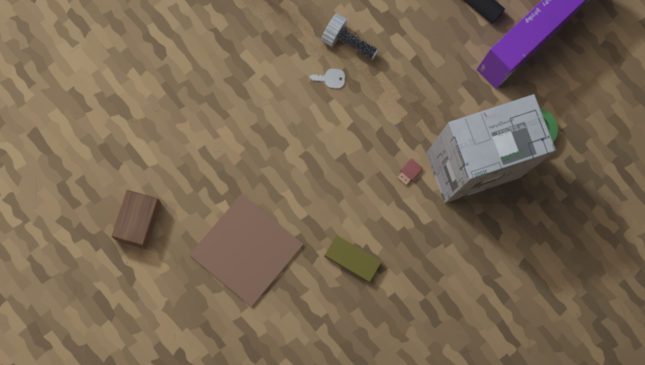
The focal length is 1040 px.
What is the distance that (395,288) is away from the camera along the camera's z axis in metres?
1.23

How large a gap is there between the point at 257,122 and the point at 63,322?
32.8 centimetres

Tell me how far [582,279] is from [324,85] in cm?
38.9

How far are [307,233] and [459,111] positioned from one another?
0.787 ft

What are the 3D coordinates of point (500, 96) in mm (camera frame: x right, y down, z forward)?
(219, -106, 1281)

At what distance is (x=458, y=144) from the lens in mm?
1099

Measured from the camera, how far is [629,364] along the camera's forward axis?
1232mm

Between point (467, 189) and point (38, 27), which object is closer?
point (467, 189)

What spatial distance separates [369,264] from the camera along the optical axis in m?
1.22

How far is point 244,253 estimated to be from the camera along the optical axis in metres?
1.23

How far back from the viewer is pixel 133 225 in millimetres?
1197

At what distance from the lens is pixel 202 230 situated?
123.5 cm

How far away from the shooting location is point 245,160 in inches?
49.30

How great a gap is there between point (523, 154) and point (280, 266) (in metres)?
0.32

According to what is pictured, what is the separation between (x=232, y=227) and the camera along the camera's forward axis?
1232 mm

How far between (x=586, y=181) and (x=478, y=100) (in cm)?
16.3

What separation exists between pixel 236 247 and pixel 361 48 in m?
0.28

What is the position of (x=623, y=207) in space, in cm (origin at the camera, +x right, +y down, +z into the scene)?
(36.6, 3.0, 126.4)

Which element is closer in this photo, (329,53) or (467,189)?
(467,189)

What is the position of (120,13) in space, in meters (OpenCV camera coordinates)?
(-0.248, -0.208, 1.277)
